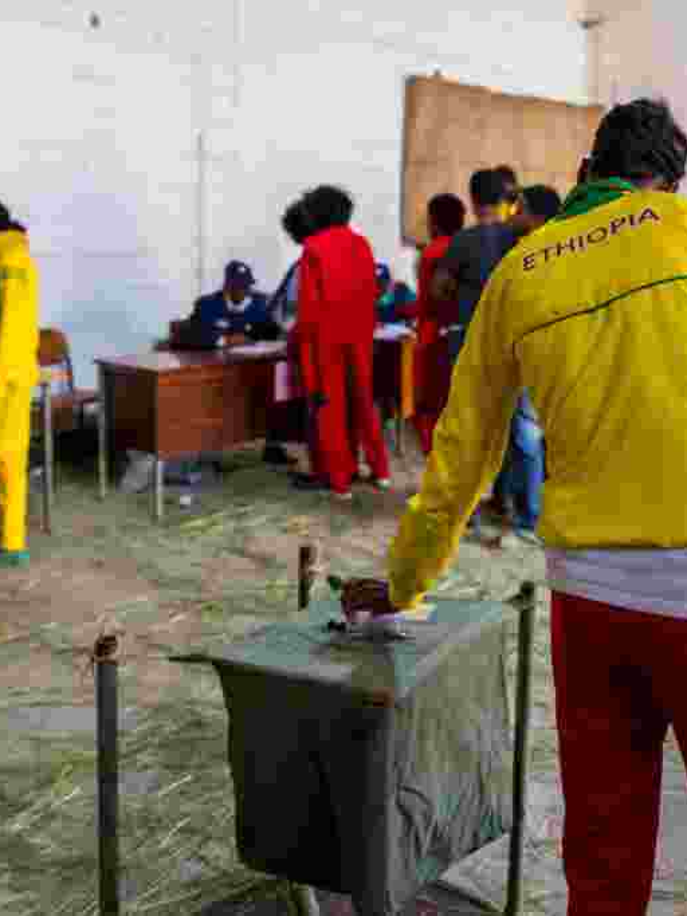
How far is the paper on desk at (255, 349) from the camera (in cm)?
651.2
